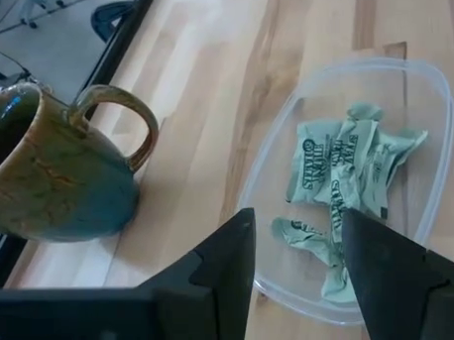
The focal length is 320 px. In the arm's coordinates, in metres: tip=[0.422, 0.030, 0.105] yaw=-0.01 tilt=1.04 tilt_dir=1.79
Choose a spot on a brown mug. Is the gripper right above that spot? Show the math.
Brown mug: pixel (41, 164)
Going straight down, the gripper lands at: (342, 281)
Offset right in the picture ≈ -0.162 m
Offset up in the picture ≈ 0.068 m
Picture right, in the arm's axes = (cos(yaw), sin(yaw)) = (cos(-0.01), sin(-0.01)) = (1.000, -0.010)
Picture up, in the arm's axes = (-sin(yaw), cos(yaw)) = (0.010, 1.000)
Move = offset right × picture right + offset up × picture up = -0.162 × (1.000, -0.010) + 0.068 × (0.010, 1.000) = (-0.161, 0.070) m
Target = tip + move = (0.422, 0.030) + (-0.161, 0.070) = (0.261, 0.100) m
Length of the move = √((-0.161)² + 0.070²) = 0.176 m
Lined up (within 0.02 m)? 0.176 ≥ 0.02, so no
